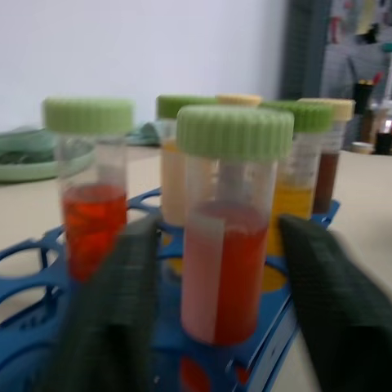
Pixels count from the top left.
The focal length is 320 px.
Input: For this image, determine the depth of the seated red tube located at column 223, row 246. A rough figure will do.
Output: Estimated at 10 cm.
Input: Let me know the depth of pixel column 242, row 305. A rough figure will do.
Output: Depth: 11 cm.
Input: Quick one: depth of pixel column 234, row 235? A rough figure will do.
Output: 10 cm, roughly.
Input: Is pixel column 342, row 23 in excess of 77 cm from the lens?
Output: Yes
